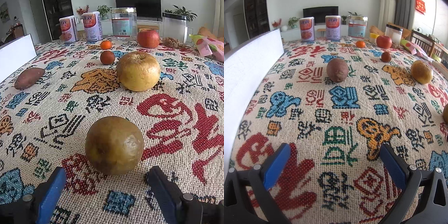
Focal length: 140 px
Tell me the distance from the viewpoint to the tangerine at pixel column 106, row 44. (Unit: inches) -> Roughly 15.0 in.
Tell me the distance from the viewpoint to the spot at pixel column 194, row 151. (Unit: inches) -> Roughly 5.1 in.
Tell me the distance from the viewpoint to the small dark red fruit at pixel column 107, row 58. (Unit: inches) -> Roughly 11.2 in.
